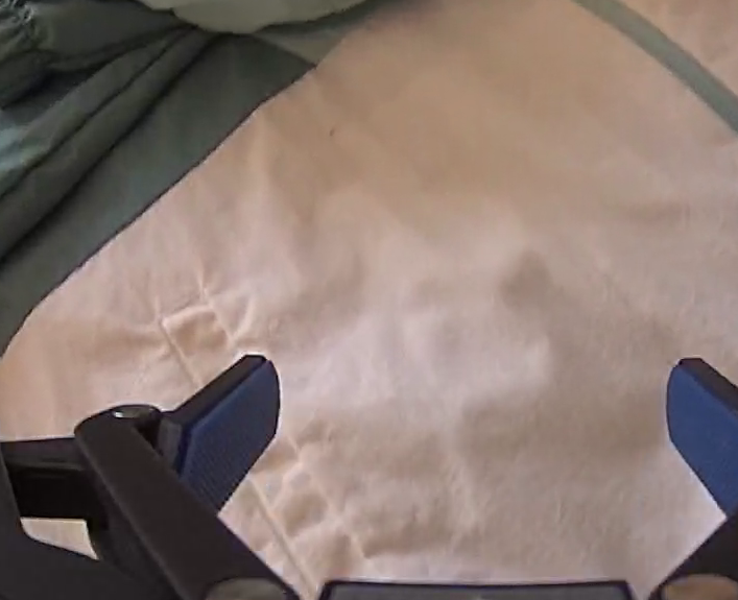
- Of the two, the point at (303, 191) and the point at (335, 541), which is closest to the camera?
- The point at (335, 541).
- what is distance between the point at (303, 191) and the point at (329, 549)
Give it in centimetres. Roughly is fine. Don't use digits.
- Ten centimetres.
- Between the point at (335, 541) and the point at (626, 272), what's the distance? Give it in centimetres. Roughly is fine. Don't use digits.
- Ten centimetres.
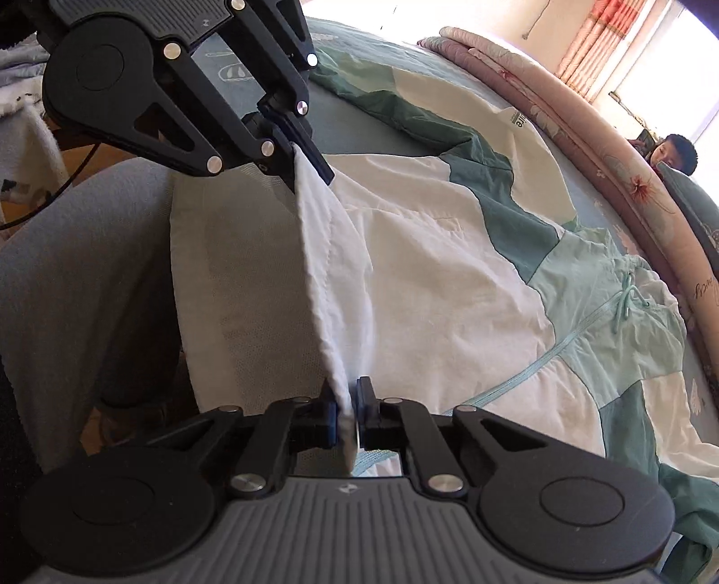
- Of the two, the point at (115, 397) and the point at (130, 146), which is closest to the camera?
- The point at (130, 146).
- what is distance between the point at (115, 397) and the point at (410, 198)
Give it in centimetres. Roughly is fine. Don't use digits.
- Thirty-eight centimetres.
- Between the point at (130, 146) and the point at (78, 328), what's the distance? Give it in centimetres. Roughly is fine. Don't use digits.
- Eighteen centimetres.
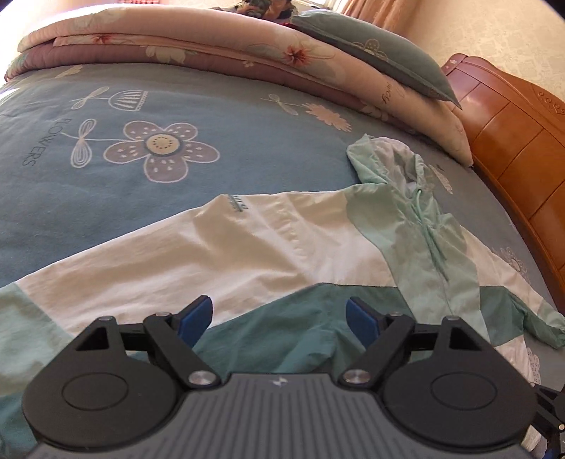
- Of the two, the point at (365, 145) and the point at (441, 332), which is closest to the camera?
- The point at (441, 332).
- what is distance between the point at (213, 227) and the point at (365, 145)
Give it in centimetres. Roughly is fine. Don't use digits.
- Thirty-nine centimetres.
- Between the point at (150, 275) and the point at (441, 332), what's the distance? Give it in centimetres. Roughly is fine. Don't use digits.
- Twenty-two centimetres.
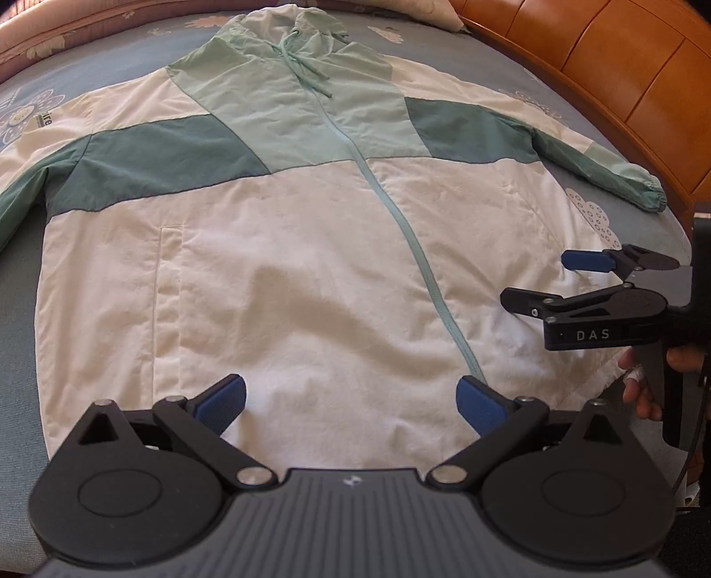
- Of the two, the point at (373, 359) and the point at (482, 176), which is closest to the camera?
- The point at (373, 359).
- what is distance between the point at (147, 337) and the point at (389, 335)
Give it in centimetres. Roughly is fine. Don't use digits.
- Fourteen centimetres.
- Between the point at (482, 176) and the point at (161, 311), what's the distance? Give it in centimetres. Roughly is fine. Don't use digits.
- Thirty centimetres.
